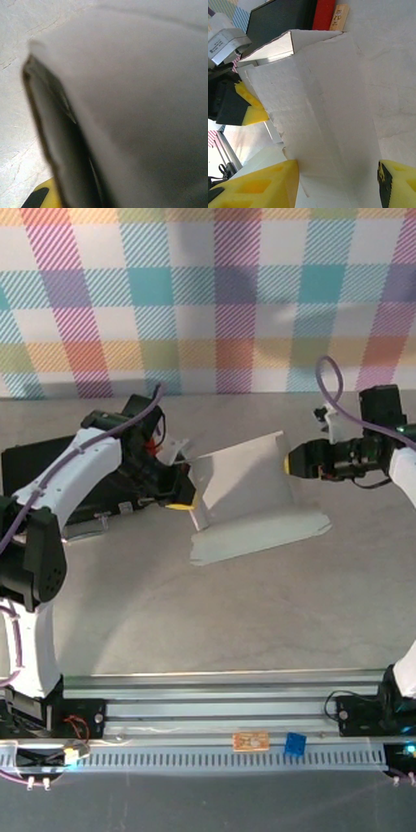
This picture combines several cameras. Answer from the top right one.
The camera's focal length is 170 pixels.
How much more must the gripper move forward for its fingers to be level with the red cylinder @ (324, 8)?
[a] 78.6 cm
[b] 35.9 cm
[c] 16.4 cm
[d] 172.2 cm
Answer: b
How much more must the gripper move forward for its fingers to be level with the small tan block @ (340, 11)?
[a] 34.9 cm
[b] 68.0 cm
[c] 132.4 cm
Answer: a
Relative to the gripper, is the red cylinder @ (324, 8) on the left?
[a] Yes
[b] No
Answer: a
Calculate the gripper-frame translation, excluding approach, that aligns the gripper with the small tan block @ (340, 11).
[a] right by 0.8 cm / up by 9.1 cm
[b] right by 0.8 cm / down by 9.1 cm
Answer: a
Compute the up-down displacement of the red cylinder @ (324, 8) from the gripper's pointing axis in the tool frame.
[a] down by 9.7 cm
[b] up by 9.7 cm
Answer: b
